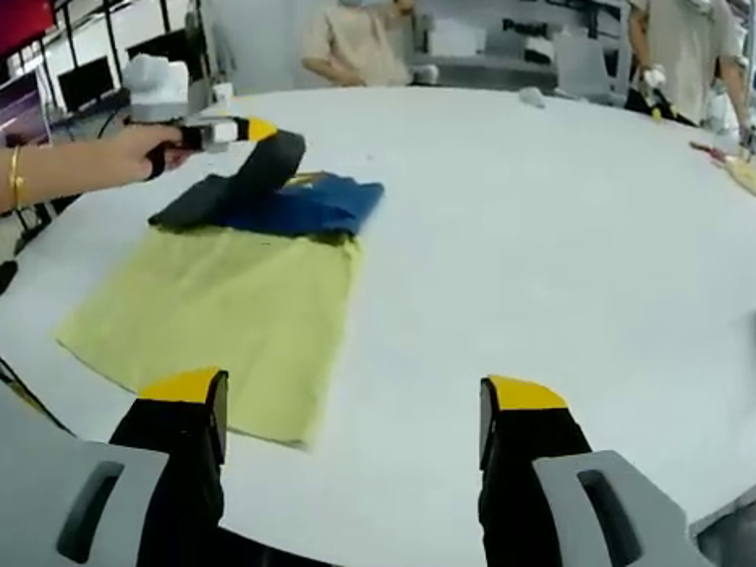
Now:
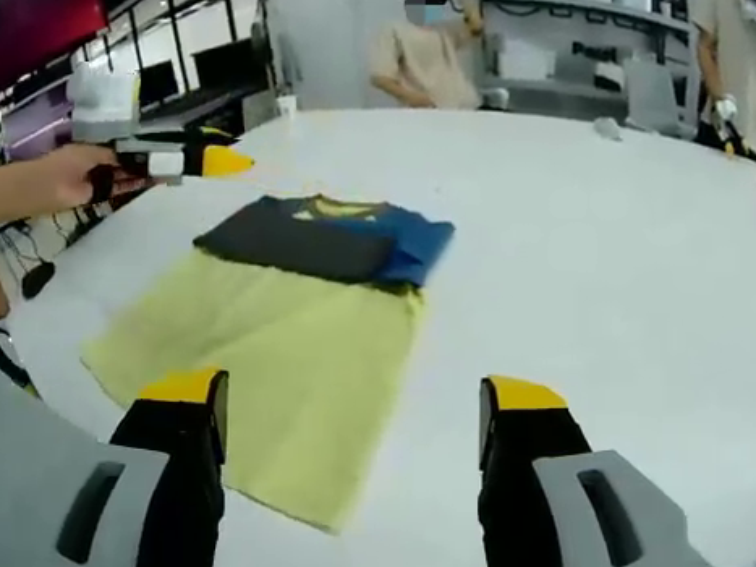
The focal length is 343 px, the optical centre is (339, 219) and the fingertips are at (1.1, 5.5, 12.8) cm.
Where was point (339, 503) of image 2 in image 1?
[305, 422]
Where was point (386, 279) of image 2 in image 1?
[325, 230]
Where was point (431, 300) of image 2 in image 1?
[366, 248]
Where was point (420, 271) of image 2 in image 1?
[353, 223]
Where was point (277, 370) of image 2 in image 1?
[239, 315]
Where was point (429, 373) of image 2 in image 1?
[369, 305]
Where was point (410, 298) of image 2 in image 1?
[347, 246]
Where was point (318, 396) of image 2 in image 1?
[276, 333]
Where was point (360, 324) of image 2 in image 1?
[305, 271]
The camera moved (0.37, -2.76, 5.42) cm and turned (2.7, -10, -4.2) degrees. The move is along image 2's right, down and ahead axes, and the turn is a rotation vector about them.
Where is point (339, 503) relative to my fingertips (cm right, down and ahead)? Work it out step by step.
Same point in image 1: (305, 422)
Lens distortion: too large to triangulate
Depth by eye ≈ 18.1 cm
Right of the camera ≈ 0.0 cm
Down from the camera ≈ 20.2 cm
From the fingertips = (right, down, depth) - fingertips = (0.0, 20.2, 18.1) - (1.1, 5.5, 12.8) = (-1.1, 14.7, 5.3) cm
Between the fingers? no
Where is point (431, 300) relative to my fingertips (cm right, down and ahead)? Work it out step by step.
Same point in image 1: (366, 248)
Lens distortion: too large to triangulate
Depth by eye ≈ 35.3 cm
Right of the camera ≈ 9.9 cm
Down from the camera ≈ 8.8 cm
From the fingertips = (right, down, depth) - fingertips = (9.9, 8.8, 35.3) - (1.1, 5.5, 12.8) = (8.8, 3.3, 22.5) cm
Between the fingers? no
